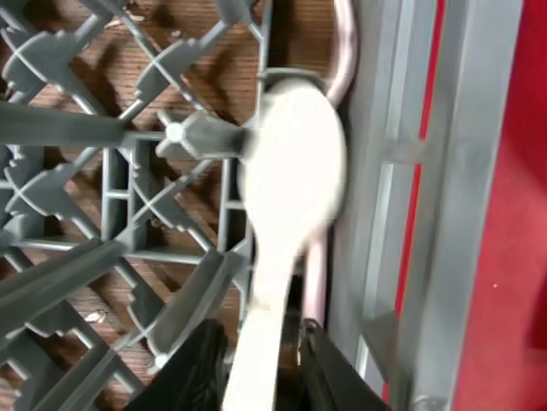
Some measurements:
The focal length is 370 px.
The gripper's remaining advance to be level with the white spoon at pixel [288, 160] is 5.8 centimeters.
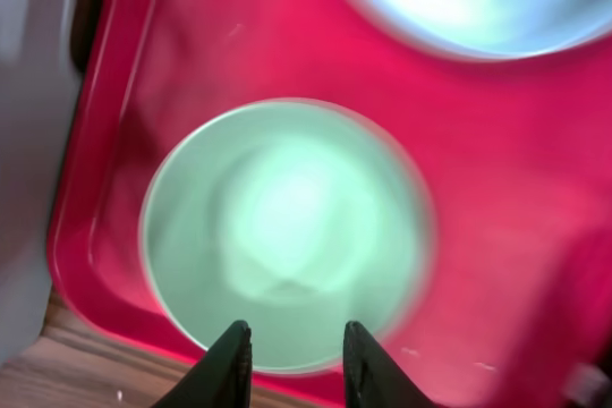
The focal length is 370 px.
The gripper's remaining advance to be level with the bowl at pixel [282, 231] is 11.2 centimeters.
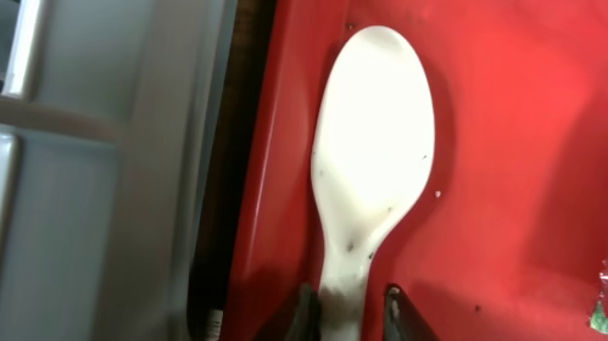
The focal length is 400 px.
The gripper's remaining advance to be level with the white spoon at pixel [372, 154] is 2.1 centimeters.
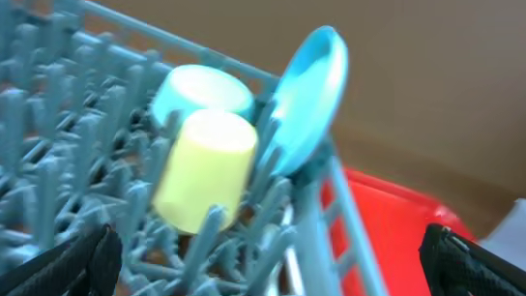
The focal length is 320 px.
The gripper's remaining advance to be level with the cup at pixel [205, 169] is 12.2 centimeters.
